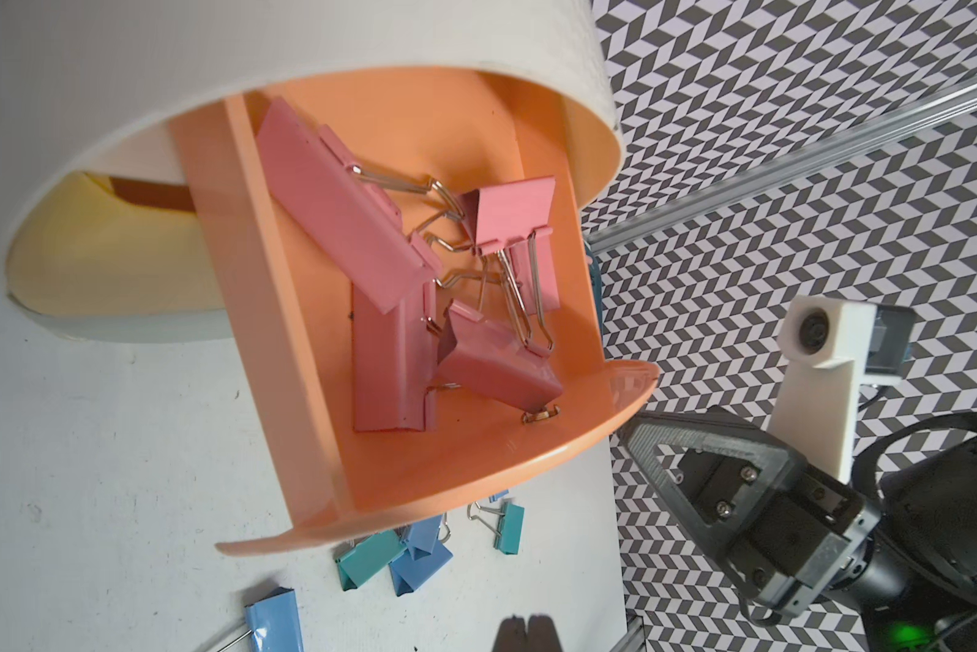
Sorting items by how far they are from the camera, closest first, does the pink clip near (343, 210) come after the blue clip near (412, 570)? no
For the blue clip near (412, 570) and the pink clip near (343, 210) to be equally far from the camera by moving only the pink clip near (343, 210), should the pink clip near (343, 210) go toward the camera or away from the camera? away from the camera
